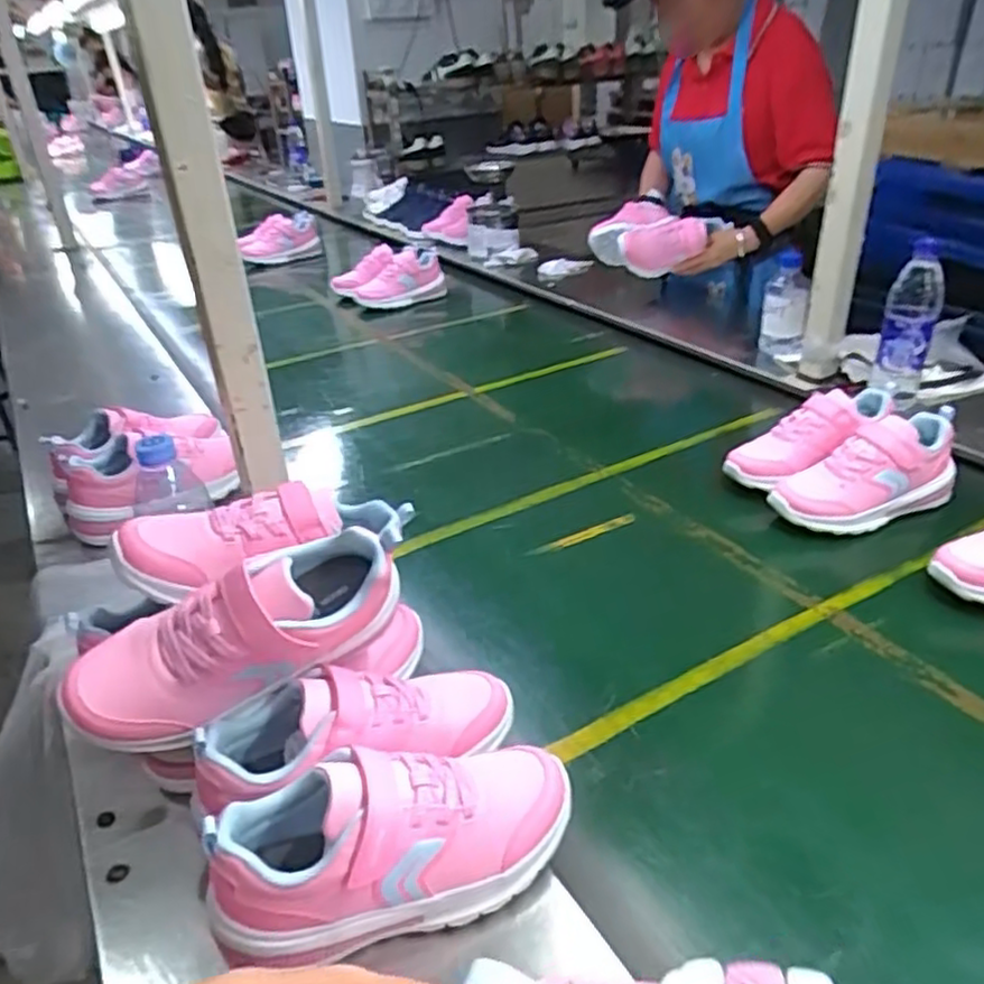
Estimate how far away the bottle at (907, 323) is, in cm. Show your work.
Opposite edges: (934, 238), (888, 392)
Real span parallel to the image plane: about 22.2 cm
Span in the image = sqrt((934 - 888)^2 + (392 - 238)^2) = 161 px
Focal length: about 760 px
Distance = focal length * real span / span in the image = 760 * 22.2 / 161 = 104.8 cm
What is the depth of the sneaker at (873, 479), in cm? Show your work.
Opposite edges: (767, 503), (954, 433)
Real span parallel to the image plane: about 23.0 cm
Span in the image = sqrt((954 - 767)^2 + (503 - 433)^2) = 200 px
Distance = focal length * real span / span in the image = 760 * 23.0 / 200 = 87.4 cm
